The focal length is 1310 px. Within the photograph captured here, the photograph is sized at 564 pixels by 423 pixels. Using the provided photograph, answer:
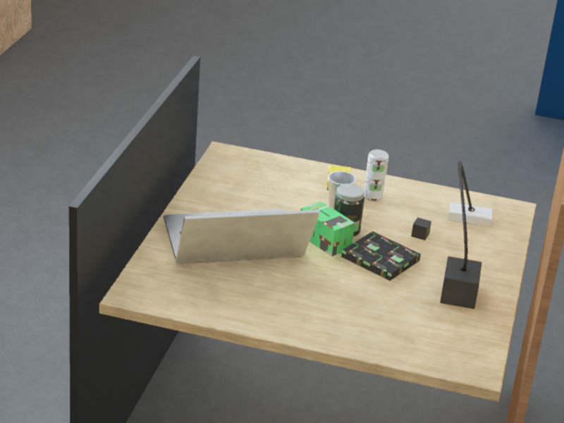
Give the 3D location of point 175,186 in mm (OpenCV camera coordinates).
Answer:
(-296, -70, 3645)

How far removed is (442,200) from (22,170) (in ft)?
6.108

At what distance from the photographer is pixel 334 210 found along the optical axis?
330.0 centimetres

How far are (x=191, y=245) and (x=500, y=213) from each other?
35.44 inches

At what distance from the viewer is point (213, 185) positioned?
11.546ft

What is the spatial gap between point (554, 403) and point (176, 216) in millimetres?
1307

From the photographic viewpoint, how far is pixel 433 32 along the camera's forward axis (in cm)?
623.7

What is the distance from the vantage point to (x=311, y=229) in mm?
3135

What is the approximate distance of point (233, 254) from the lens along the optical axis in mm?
3175

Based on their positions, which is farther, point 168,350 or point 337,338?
point 168,350

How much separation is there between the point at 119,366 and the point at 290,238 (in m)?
0.638

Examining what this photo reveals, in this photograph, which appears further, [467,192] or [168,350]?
[168,350]

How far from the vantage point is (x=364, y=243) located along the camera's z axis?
327.8 cm

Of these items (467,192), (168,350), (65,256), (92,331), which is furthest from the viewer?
(65,256)

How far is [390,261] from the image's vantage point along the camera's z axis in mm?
3217

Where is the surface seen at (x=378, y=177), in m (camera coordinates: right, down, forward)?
(0.256, -0.091, 3.469)

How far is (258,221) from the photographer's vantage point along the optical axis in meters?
3.061
